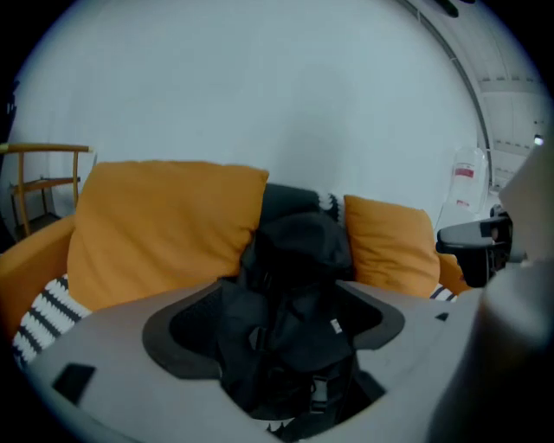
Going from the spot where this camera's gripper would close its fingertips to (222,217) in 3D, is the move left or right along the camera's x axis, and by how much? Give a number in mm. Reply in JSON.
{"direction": "left", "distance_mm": 107}

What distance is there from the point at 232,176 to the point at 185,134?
0.254m

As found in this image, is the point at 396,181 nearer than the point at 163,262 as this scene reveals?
No

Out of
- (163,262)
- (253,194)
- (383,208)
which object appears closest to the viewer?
(163,262)

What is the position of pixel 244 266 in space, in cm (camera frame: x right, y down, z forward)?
(-5.9, 8.0, 21.3)

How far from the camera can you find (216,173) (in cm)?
23.6

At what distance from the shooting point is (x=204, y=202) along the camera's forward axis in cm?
20.8

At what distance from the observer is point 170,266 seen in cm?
16.4

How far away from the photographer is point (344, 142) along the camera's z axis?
0.375 m

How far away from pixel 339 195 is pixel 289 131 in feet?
0.890

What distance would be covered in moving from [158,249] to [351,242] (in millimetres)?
426

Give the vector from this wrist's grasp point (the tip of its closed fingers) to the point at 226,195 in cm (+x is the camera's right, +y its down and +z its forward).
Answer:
(-10.5, -9.9, 11.9)

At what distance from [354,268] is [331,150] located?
0.369m

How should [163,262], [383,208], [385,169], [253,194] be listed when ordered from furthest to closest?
[385,169], [383,208], [253,194], [163,262]

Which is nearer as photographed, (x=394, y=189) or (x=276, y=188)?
(x=276, y=188)

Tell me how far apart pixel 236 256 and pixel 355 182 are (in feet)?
1.520

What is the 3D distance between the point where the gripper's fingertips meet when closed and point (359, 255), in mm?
287

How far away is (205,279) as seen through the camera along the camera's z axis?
0.181 metres

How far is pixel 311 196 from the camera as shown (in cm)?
37.6

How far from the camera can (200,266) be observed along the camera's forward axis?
0.595 feet

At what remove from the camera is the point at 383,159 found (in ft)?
1.364

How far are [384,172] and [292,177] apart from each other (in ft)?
1.323

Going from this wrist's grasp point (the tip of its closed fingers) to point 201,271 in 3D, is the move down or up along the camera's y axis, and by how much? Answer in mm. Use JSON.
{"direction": "down", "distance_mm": 27}

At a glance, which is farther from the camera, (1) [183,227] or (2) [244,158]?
(2) [244,158]

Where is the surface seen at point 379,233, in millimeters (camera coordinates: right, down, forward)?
(269, 34, 300)

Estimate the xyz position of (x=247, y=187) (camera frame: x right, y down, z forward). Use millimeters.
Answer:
(-65, -68, 256)

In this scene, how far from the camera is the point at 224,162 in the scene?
0.347 metres
